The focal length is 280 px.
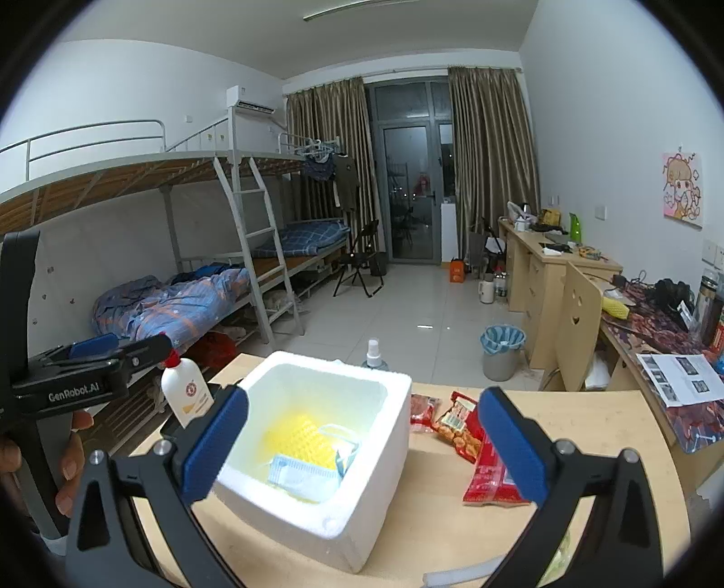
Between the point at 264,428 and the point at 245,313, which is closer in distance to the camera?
the point at 264,428

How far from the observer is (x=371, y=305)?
8.843 ft

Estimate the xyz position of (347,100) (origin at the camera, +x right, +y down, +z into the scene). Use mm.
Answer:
(-203, -2777, 2953)

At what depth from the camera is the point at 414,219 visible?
358.4 cm

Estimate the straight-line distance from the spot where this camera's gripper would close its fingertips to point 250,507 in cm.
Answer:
14.7

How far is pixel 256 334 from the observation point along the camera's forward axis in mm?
2305

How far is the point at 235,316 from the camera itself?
2358mm

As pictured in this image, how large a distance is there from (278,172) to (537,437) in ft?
11.95

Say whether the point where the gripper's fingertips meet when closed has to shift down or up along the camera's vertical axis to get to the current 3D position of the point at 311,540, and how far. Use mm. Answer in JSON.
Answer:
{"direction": "down", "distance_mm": 127}

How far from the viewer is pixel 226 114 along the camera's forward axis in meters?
2.35

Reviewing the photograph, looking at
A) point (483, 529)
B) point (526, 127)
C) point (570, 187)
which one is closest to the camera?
point (483, 529)

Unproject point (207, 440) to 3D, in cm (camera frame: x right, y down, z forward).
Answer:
(-5.0, 4.3, 7.2)

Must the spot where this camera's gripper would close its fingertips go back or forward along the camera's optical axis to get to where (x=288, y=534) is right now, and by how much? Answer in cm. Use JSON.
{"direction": "forward", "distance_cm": 3.2}

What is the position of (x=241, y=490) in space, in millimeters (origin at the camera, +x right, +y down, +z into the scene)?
(-88, 134, 157)

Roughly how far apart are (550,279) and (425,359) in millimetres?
962

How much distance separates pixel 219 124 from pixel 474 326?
3.37 metres

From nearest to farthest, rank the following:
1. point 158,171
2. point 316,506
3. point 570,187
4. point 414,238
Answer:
1. point 316,506
2. point 158,171
3. point 570,187
4. point 414,238

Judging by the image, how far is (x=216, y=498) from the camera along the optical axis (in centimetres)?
27.9

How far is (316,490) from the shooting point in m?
0.26

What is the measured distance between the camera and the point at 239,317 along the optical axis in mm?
2401

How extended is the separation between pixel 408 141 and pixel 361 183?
873 millimetres

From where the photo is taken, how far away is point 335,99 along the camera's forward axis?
2.98m

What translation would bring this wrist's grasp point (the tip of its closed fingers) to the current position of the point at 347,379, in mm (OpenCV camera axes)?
(-17, 38, 156)

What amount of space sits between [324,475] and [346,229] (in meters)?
3.50

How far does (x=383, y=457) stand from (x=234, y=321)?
2417 mm

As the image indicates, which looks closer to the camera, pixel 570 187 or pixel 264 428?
pixel 264 428
